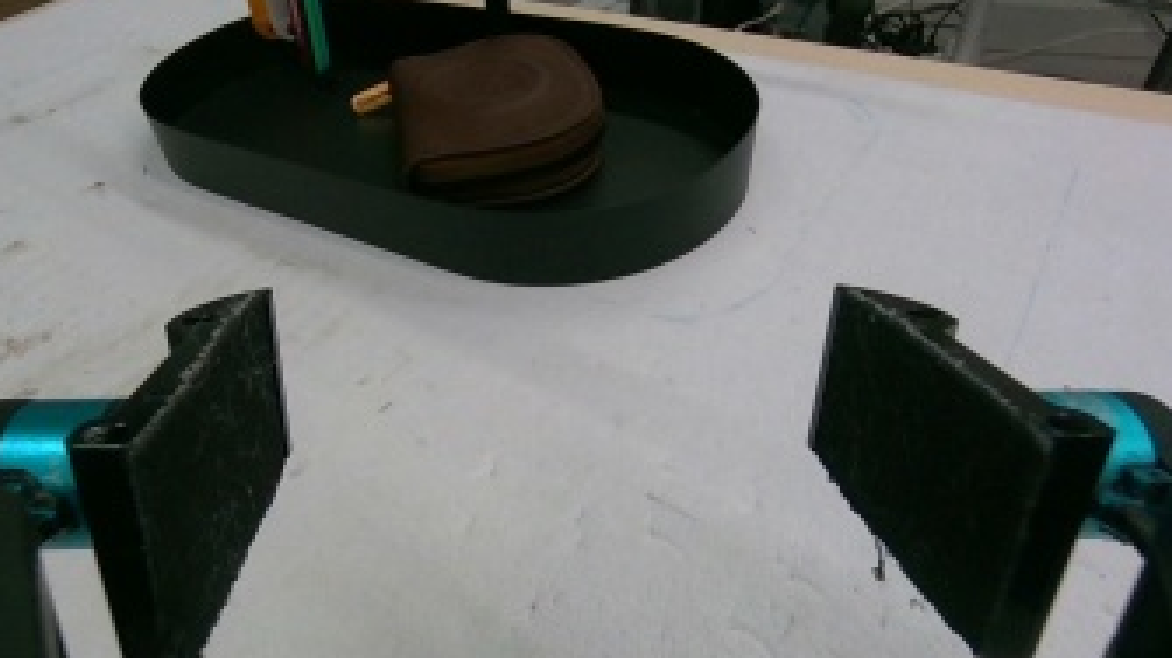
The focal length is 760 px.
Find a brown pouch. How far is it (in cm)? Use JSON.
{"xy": [498, 99], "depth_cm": 30.2}
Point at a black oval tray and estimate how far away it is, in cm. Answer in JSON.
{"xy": [246, 113], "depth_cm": 39.0}
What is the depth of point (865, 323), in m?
0.099
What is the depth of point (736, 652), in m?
0.164
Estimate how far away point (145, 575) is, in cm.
7.5
